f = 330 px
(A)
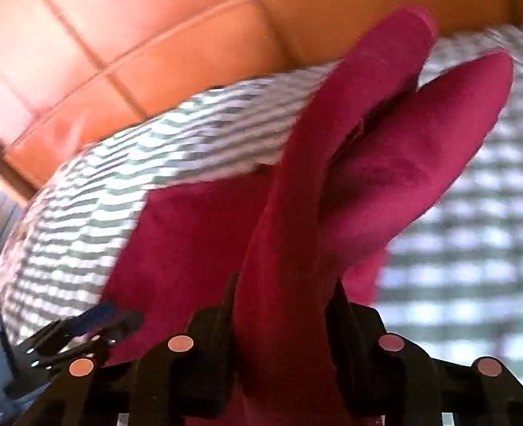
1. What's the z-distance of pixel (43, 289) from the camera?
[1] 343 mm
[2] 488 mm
2
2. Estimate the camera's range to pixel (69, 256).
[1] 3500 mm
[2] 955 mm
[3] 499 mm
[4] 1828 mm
3
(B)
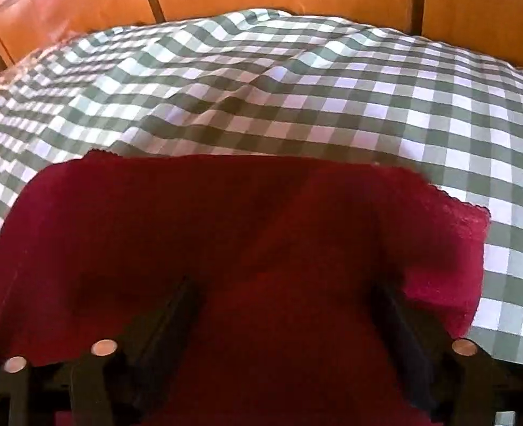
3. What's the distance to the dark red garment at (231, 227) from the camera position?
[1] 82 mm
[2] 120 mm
2
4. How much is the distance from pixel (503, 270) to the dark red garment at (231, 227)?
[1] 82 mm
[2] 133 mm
2
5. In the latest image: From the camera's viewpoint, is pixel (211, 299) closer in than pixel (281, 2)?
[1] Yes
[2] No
1
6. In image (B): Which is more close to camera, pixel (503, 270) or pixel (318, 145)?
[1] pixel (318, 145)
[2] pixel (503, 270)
2
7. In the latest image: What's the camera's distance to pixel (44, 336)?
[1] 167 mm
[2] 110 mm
2
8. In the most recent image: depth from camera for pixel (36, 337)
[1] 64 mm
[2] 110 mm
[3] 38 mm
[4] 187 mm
2
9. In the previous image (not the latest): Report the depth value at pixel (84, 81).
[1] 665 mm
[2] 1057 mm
1
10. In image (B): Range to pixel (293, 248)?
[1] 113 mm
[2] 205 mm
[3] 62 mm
1
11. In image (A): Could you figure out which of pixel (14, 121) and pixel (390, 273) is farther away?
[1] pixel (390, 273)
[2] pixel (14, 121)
2
